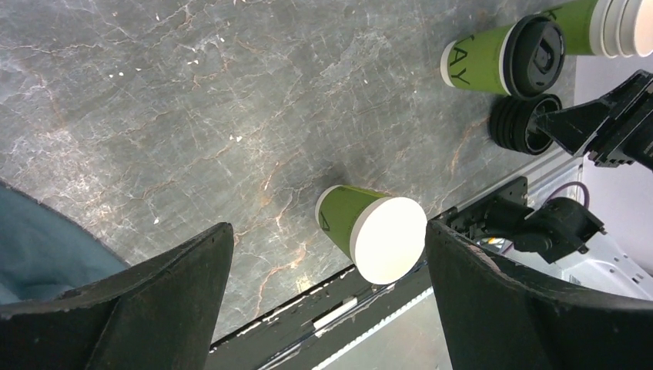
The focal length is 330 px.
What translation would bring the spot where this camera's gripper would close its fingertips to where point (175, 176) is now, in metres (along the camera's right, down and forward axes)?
(-0.146, -0.027, 0.164)

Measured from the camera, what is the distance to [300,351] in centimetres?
43.8

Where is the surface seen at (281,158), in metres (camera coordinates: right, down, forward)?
(-0.055, -0.030, 0.362)

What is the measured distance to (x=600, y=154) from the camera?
1.181 ft

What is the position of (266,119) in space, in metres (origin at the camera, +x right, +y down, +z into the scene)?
(-0.068, -0.068, 0.343)

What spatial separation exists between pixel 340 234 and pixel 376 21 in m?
0.244

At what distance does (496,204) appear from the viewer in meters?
0.551

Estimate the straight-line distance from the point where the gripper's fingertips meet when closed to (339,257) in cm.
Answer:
29.8

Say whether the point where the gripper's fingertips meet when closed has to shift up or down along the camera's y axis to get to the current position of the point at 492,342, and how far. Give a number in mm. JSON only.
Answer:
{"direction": "down", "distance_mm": 22}

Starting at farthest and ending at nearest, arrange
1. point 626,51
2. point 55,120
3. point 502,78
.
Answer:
point 626,51, point 502,78, point 55,120

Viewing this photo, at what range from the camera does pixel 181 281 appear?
0.097m

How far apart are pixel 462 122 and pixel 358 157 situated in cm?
18.8

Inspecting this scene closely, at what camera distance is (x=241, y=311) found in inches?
15.10

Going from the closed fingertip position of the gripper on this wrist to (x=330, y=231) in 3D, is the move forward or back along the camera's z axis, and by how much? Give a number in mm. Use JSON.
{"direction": "forward", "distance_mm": 211}

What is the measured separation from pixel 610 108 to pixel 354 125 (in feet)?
0.888

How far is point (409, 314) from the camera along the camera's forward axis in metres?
0.535

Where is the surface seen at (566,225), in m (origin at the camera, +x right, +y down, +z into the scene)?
(0.320, 0.054, 0.450)

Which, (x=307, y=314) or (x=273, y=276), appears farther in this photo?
(x=307, y=314)

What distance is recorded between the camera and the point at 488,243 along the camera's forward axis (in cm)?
59.6

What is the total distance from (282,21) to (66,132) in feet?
0.698

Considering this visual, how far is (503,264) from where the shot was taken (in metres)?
0.094

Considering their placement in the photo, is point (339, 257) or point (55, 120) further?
point (339, 257)

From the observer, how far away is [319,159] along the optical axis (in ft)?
1.268

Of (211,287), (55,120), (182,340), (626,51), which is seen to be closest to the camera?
(182,340)

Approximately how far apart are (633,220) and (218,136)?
0.813 meters

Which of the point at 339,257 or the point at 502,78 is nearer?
the point at 502,78
